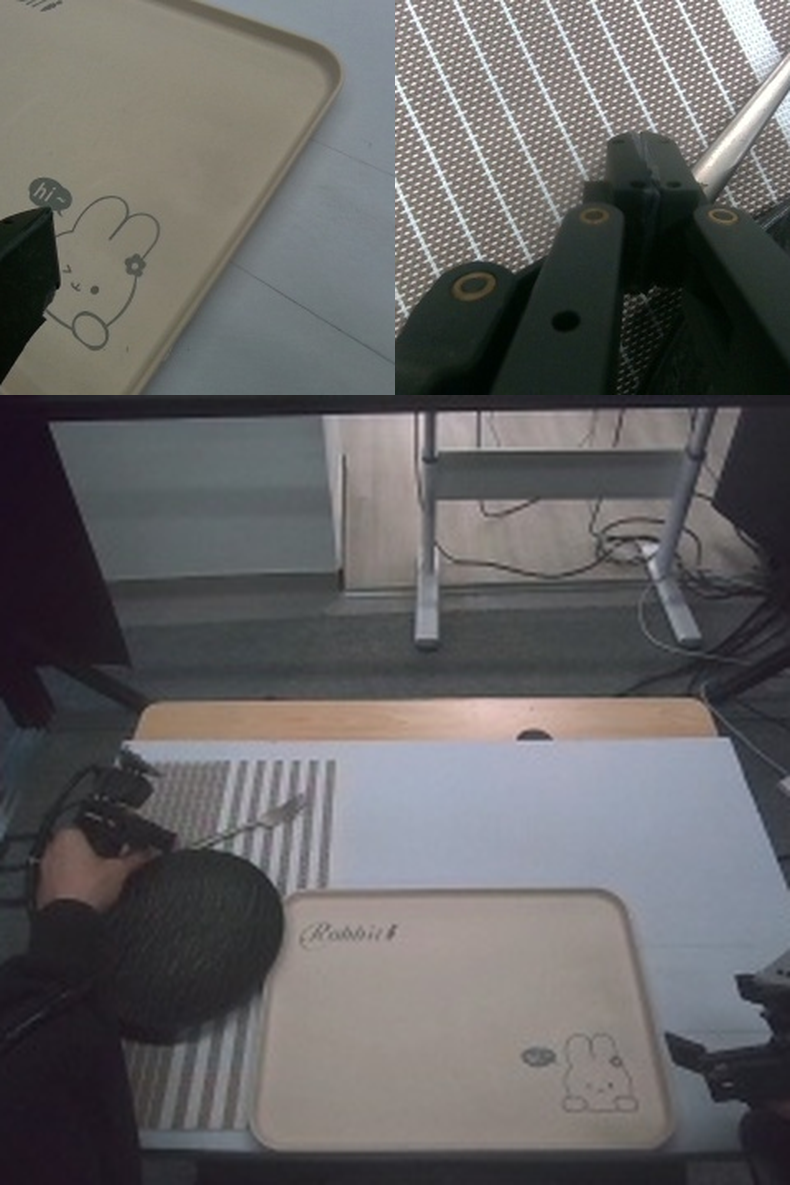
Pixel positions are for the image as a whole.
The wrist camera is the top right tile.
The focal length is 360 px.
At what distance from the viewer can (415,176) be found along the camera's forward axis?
10.6cm

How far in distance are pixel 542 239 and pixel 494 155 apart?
2.8cm

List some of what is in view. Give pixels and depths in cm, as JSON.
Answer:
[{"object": "metal utensil", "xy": [766, 91], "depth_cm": 11.0}]

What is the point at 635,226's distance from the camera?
0.275ft

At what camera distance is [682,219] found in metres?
0.082

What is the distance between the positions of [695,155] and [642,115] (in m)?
0.020

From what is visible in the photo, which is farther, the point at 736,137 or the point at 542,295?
the point at 736,137

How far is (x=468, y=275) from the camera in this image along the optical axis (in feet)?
0.220

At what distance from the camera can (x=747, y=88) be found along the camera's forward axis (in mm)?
111

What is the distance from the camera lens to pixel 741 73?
111mm

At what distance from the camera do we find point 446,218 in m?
0.106

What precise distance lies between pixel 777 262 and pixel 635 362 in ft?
0.191

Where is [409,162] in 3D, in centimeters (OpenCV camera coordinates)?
(-5.3, -1.0, 10.6)

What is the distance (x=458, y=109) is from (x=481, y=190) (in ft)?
0.082

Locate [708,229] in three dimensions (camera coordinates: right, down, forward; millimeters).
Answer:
(24, 7, 74)

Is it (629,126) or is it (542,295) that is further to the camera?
(629,126)

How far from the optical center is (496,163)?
0.352 ft

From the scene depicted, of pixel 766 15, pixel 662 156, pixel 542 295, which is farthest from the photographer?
pixel 766 15
